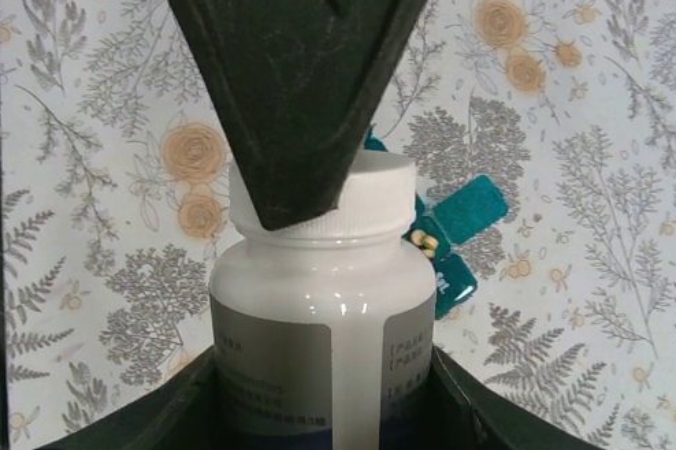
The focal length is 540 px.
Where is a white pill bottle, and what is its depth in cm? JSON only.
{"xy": [323, 301], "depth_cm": 9.9}
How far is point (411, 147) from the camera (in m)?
0.360
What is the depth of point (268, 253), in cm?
10.3
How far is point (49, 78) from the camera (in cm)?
32.9
